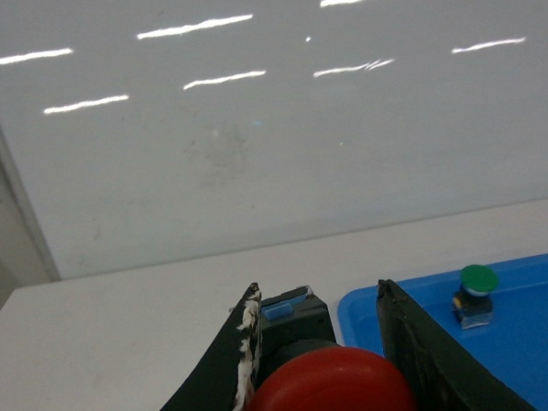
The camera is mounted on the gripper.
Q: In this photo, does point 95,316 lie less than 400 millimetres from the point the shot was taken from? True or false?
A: false
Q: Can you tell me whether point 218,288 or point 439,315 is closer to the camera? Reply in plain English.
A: Point 439,315 sits closer.
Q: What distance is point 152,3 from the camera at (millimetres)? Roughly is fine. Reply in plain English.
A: About 504 millimetres from the camera.
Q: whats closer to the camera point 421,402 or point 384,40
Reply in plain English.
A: Point 421,402 is closest.
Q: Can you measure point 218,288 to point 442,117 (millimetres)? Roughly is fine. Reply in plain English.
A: Close to 424 millimetres.
